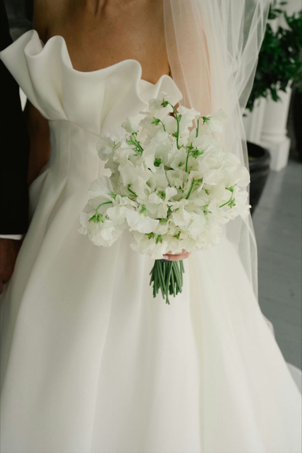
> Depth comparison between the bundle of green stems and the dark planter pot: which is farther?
The dark planter pot.
